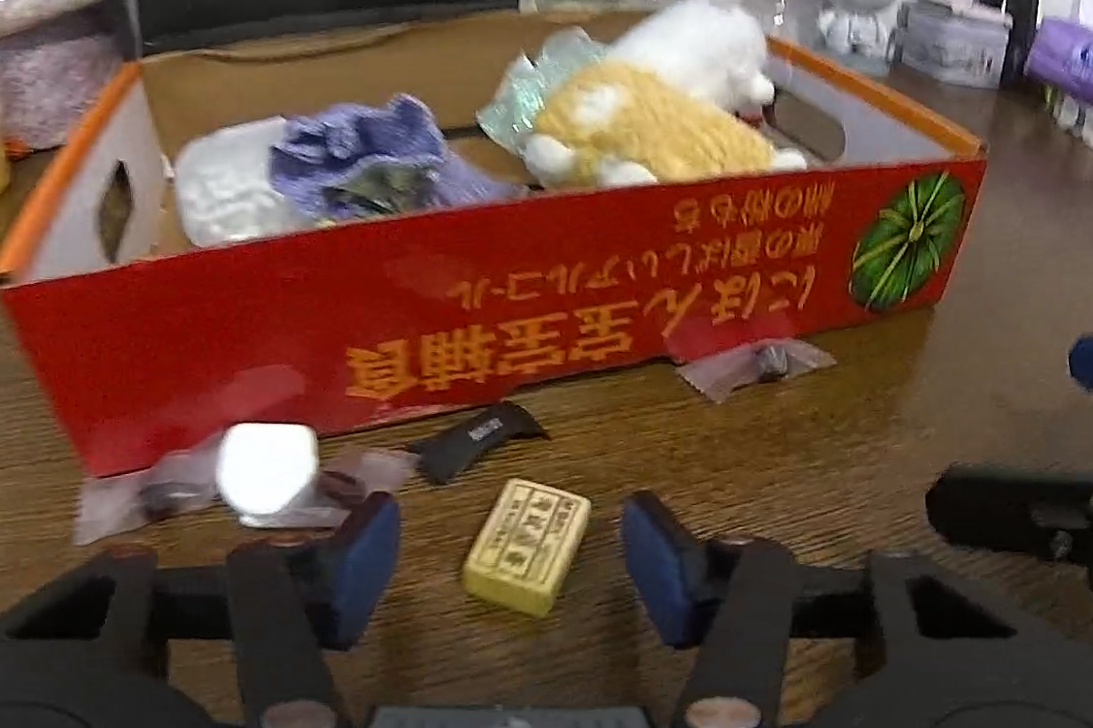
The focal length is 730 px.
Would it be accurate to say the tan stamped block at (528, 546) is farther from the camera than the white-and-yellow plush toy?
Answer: No.
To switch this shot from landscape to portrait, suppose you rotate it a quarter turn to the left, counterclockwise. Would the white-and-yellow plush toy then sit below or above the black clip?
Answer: Above.
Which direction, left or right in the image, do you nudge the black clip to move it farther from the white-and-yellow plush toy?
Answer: Left.
